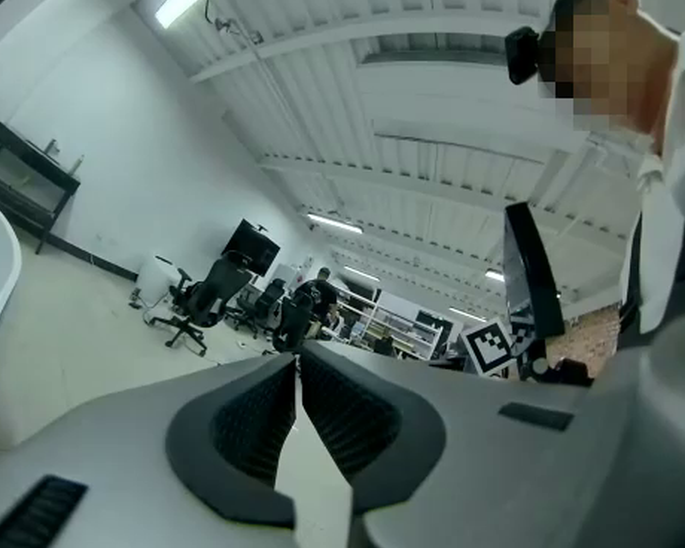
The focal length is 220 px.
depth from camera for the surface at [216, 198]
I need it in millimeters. About 2950mm.
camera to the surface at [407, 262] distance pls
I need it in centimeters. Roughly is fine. About 501cm.
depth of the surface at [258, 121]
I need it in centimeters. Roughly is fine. About 255cm.
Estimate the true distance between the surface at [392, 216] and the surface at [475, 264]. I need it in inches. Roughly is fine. About 65in.
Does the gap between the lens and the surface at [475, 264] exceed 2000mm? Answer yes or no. Yes.
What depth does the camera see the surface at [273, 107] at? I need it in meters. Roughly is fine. About 2.20m.
